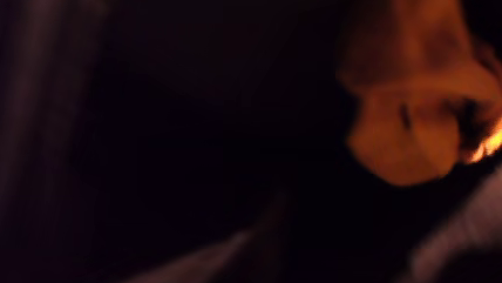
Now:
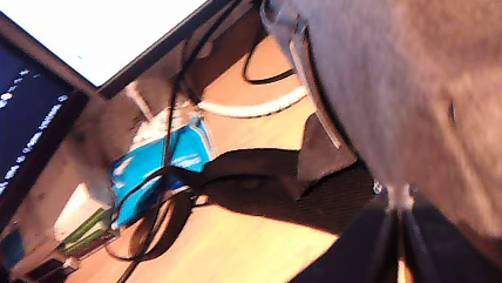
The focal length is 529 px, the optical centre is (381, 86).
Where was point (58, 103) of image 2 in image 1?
out of view
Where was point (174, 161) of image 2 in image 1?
out of view
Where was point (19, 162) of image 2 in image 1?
out of view
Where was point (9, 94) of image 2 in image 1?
out of view
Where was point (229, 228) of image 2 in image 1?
out of view
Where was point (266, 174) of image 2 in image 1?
out of view
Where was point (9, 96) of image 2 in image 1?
out of view
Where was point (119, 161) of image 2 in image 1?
out of view
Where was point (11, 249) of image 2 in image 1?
out of view
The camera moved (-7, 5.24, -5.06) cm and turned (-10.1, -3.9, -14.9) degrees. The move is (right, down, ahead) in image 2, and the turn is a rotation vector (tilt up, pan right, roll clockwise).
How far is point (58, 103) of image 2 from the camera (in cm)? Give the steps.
Same point in image 1: out of view, so can't triangulate
Estimated depth: about 48.3 cm
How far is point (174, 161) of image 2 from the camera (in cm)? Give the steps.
Same point in image 1: out of view, so can't triangulate
Estimated depth: about 55.6 cm
